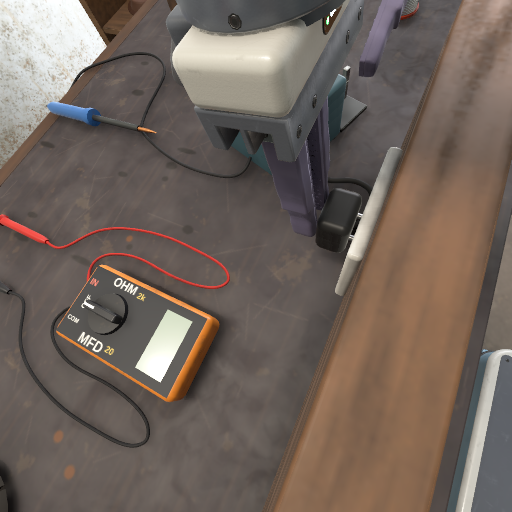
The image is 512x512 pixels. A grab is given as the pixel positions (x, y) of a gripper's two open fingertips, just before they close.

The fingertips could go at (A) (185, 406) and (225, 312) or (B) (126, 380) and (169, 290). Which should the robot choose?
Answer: B

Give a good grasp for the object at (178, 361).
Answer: [[113, 372], [162, 286]]

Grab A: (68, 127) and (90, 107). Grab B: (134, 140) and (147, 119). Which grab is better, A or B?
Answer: A

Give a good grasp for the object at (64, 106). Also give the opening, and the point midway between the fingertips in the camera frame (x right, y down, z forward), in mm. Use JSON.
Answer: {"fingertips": [[84, 137], [101, 105]], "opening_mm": 64, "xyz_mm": [-243, -201, 429]}

